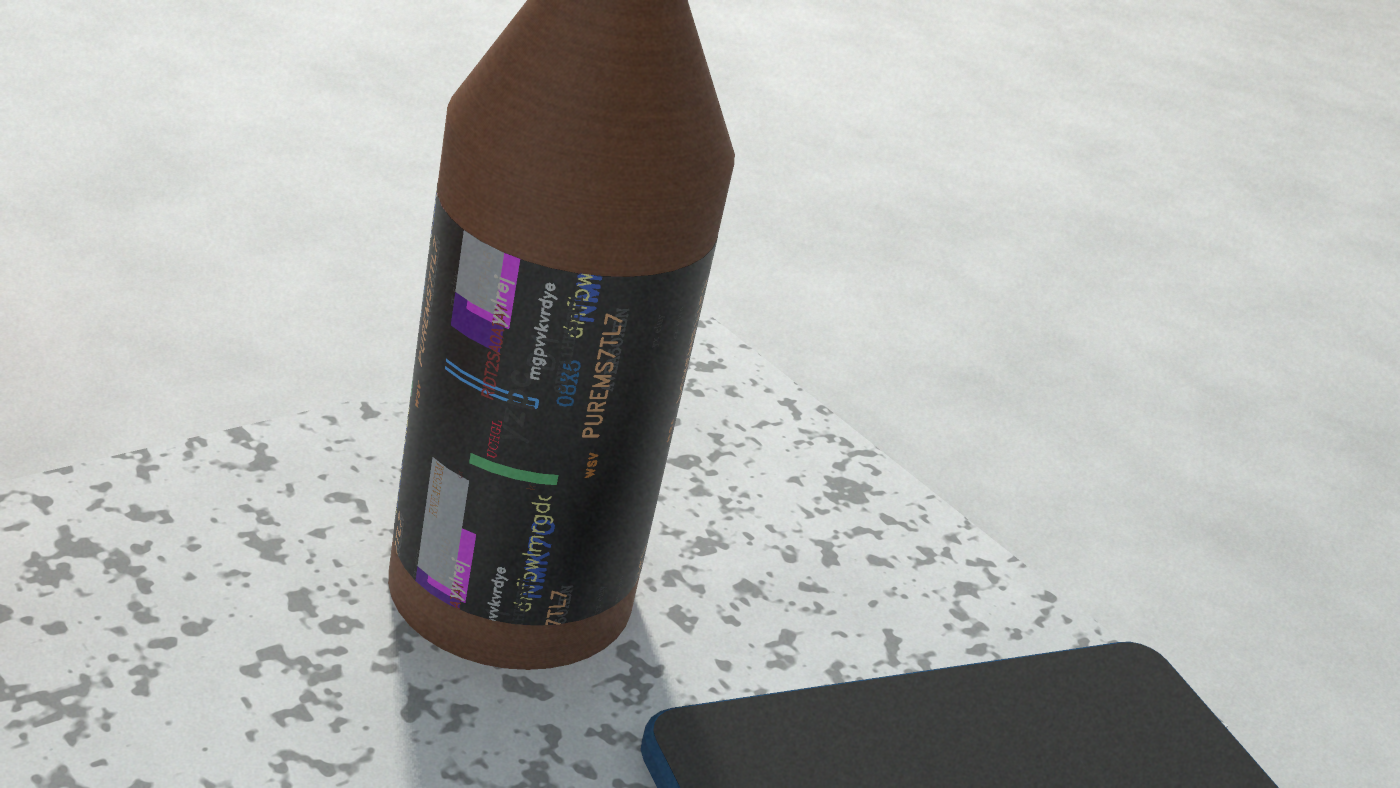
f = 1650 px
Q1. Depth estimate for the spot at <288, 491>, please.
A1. 46.1 centimeters

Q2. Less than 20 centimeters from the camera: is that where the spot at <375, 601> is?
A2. nope

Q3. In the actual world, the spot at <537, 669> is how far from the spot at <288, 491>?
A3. 9.5 centimeters

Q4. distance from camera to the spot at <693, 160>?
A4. 35.8 centimeters

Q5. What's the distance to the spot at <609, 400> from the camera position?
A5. 37.9 centimeters

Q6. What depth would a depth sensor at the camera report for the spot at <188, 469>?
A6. 46.1 centimeters

